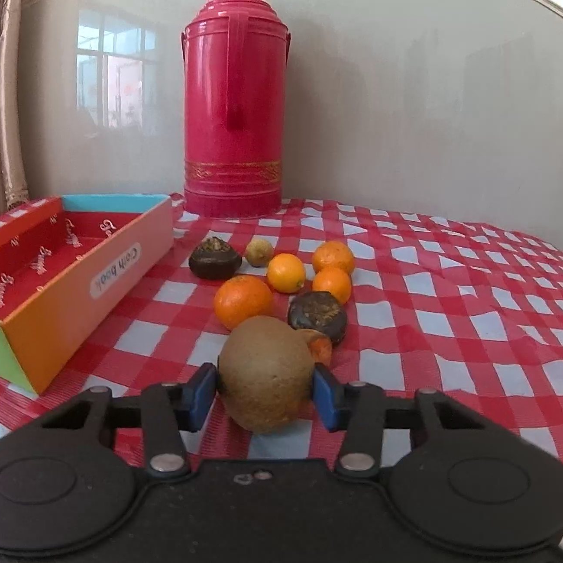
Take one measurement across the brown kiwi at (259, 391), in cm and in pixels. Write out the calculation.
Physical size ~ 4.8 cm
Opposite edges: (243, 428), (289, 325)
Size in pixels = sqrt((289 - 243)**2 + (428 - 325)**2) = 113 px
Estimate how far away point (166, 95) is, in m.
0.488
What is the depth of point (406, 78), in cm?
41.1
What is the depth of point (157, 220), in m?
0.297
